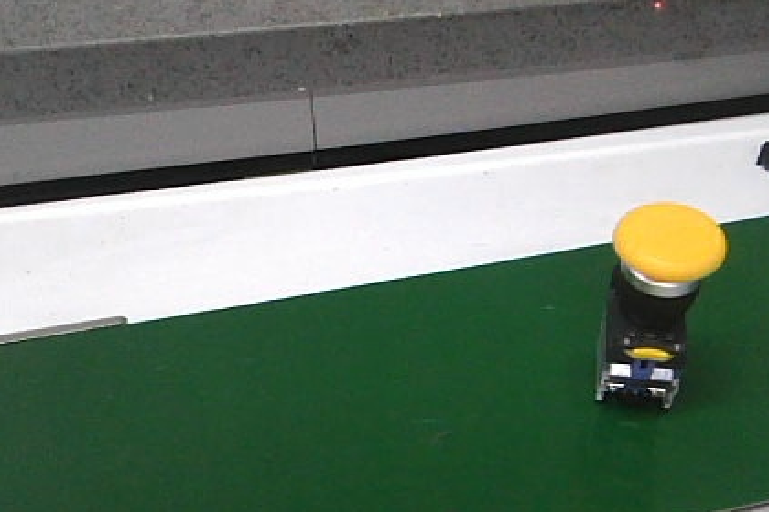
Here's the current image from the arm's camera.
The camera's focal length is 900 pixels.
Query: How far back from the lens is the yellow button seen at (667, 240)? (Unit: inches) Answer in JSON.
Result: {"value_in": 11.9}
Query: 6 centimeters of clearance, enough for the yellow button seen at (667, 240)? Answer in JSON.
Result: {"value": true}
